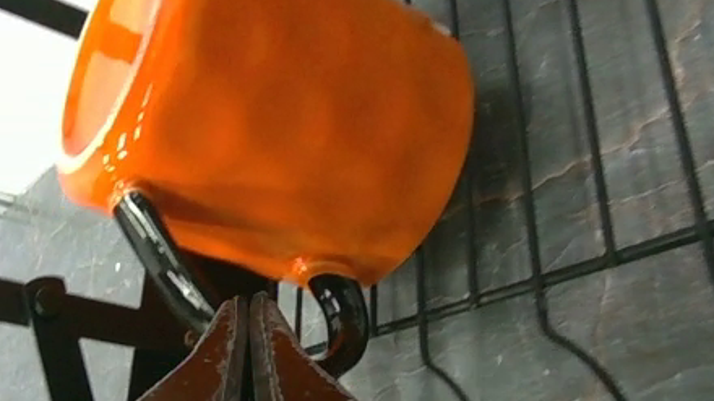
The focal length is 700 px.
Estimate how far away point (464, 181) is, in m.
0.212
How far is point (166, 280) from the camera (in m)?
0.156
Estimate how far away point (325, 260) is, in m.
0.180
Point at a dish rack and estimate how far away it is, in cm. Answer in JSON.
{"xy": [711, 98], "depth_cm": 15.6}
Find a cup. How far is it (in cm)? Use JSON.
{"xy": [271, 101], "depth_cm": 15.5}
